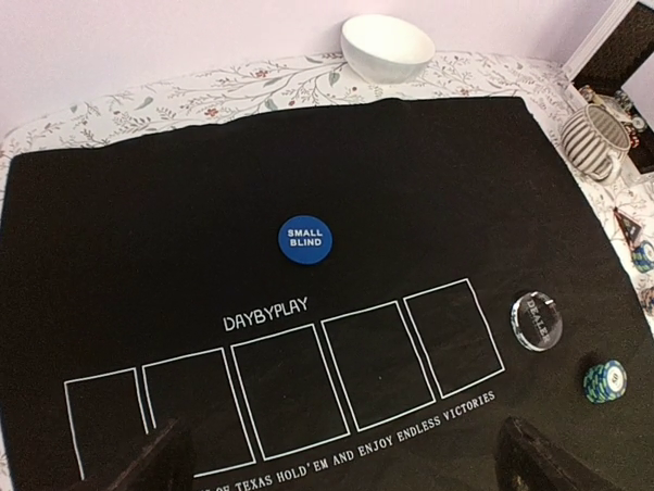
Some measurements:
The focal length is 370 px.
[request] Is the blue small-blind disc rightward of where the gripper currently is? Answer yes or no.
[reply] no
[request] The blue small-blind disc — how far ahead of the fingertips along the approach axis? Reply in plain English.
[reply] Approximately 24.6 cm.
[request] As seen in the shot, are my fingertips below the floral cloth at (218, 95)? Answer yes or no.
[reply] Yes.
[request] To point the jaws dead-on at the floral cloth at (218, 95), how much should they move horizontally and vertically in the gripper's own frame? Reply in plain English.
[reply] Slide 15.5 cm left and 8.9 cm up.
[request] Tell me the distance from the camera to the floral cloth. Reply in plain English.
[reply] The floral cloth sits about 40.3 cm away.
